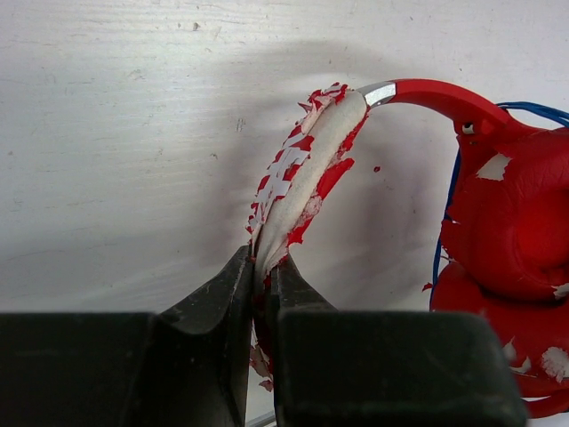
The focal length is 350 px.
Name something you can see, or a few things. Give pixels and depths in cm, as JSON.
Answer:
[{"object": "headband", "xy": [311, 160], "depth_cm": 12.2}]

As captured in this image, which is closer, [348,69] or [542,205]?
[542,205]

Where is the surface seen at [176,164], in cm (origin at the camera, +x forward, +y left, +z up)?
(15.9, 4.6, 2.4)

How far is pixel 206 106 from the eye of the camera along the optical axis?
6.17 inches

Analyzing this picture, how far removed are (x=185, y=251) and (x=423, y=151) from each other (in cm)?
16.4

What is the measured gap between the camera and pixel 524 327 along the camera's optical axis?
0.15m

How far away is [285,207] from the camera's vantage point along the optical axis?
0.12m

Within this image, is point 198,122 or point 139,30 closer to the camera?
point 139,30

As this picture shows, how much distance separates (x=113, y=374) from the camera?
3.1 centimetres

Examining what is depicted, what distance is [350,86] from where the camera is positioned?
7.37 inches

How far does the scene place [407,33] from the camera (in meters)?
0.19

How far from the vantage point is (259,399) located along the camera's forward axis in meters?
0.24

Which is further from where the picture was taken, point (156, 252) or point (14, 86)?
point (156, 252)

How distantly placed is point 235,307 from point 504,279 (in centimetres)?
13.3

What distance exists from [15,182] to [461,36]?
0.812 ft

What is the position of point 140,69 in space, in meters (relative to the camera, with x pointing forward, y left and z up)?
(0.140, 0.055, 0.059)

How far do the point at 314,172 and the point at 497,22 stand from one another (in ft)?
0.64

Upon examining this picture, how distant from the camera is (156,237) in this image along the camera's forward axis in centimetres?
16.6
